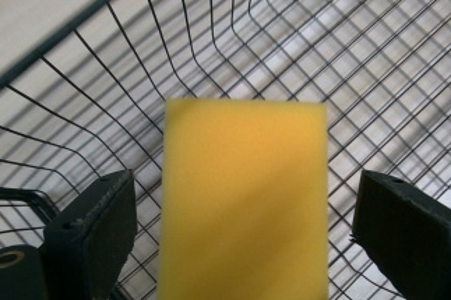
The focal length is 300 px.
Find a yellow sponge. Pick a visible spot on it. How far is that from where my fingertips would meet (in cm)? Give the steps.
Where the fingertips would meet: pixel (245, 187), depth ≈ 11.4 cm
Yellow sponge: pixel (242, 282), depth ≈ 11.6 cm
Forward = object depth - fingertip depth = 11.6 - 11.4 = 0.2 cm
Right of the fingertips ≈ -0.1 cm
Down from the fingertips ≈ 3.7 cm
Distance = √(forward² + right² + down²) = √(0.2² + (-0.1)² + 3.7²) = 3.7 cm
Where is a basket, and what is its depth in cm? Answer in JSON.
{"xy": [405, 62], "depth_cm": 16.5}
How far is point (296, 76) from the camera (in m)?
0.16
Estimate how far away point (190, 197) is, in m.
0.12
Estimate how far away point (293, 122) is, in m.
0.13
